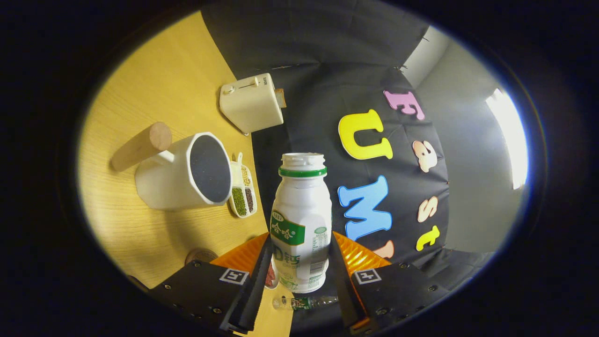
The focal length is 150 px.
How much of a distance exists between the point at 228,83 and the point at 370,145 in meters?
0.84

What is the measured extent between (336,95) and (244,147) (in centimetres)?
68.6

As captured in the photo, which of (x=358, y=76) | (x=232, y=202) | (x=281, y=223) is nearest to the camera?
(x=281, y=223)

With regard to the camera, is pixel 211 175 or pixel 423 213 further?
pixel 423 213

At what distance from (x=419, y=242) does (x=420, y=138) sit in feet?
2.71

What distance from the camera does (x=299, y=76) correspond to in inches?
33.98

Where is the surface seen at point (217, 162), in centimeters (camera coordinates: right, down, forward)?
(-10.6, -1.7, 16.9)

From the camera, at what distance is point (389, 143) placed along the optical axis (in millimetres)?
798

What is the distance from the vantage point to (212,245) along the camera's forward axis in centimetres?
21.4

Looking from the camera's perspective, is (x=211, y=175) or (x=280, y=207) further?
(x=211, y=175)

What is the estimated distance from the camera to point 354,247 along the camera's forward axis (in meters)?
0.11

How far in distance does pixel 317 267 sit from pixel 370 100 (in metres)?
1.08

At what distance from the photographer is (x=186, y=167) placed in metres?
0.10

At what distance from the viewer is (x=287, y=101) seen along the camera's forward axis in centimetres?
83.7

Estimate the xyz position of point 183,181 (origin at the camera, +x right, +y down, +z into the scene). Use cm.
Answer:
(-10.3, 0.7, 10.3)

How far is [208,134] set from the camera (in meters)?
0.14

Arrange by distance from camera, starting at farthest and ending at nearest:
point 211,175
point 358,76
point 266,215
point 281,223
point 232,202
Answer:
point 358,76 → point 266,215 → point 232,202 → point 211,175 → point 281,223

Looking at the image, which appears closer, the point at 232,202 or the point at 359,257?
the point at 359,257

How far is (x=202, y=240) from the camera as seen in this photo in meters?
0.20

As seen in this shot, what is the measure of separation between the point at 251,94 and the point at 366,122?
0.69m

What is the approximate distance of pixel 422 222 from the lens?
73.4cm

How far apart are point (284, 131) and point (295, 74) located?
1.784 ft

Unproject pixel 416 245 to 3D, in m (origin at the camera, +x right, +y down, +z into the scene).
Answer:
(0.771, 0.551, 0.711)
